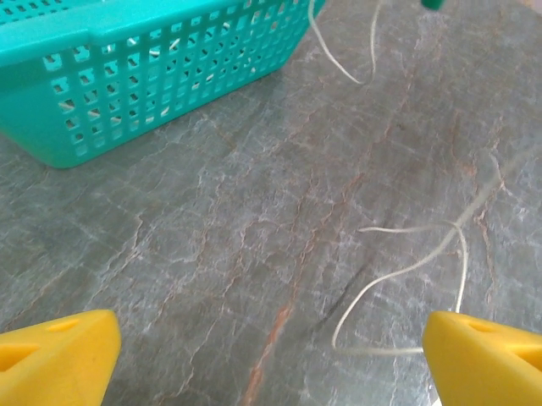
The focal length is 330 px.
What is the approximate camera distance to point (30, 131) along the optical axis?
0.146 metres

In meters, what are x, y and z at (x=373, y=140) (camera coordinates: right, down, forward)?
(0.082, -0.048, 0.254)

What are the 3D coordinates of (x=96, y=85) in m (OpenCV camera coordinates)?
(-0.073, -0.051, 0.142)

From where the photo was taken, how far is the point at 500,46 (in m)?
0.369

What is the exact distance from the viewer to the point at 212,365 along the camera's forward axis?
0.156m

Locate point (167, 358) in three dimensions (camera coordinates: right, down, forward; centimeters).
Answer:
(-4.6, 7.2, 15.4)

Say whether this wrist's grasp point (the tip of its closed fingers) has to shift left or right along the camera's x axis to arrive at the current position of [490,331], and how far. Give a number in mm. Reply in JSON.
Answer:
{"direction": "right", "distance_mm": 51}

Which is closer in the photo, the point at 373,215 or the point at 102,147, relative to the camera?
the point at 102,147

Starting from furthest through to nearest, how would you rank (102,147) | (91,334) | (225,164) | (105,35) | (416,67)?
(416,67) > (225,164) > (102,147) > (105,35) > (91,334)

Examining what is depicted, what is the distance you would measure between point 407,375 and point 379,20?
33.6 centimetres

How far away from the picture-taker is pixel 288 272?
0.613ft

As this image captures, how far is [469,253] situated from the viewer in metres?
0.217

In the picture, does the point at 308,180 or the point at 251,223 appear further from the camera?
the point at 308,180

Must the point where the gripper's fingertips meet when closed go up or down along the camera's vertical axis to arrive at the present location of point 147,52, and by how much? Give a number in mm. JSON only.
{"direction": "up", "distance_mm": 101}

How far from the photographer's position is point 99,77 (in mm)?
138

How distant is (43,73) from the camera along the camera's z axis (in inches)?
4.65

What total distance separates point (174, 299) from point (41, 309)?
60 millimetres

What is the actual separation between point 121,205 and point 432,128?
9.61 inches

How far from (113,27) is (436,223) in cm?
21.4

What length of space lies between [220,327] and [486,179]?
228mm

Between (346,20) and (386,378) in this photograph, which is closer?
(386,378)

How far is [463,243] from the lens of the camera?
0.723 feet

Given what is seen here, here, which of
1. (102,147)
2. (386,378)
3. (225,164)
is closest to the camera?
(386,378)

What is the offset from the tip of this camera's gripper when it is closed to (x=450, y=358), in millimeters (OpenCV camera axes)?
(45, 4, -12)

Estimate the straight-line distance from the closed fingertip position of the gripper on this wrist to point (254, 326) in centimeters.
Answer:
8.0

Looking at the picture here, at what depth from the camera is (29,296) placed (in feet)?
0.512

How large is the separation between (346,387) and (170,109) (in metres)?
0.184
